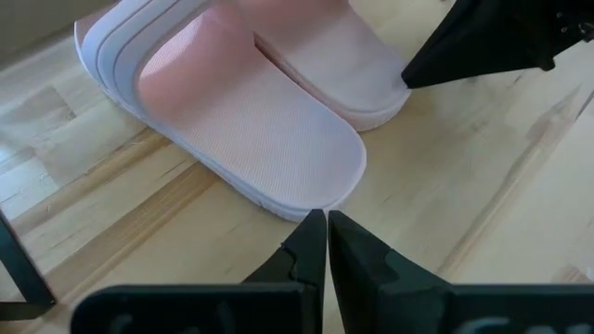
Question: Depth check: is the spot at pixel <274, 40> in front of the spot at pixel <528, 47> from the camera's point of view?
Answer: no

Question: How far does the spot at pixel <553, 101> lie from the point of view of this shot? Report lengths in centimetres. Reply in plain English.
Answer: That's 26 cm.

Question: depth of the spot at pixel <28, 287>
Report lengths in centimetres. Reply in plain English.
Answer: Roughly 17 cm.

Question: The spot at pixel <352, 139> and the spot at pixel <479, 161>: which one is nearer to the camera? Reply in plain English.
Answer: Should be the spot at pixel <352, 139>.

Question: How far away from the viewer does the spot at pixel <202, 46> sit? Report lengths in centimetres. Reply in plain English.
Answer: 22 cm from the camera.

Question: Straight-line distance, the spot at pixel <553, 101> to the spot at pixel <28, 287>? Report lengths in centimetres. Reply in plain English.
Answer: Somewhere around 41 cm.

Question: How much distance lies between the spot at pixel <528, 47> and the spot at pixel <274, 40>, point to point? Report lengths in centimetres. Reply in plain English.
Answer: I get 16 cm.

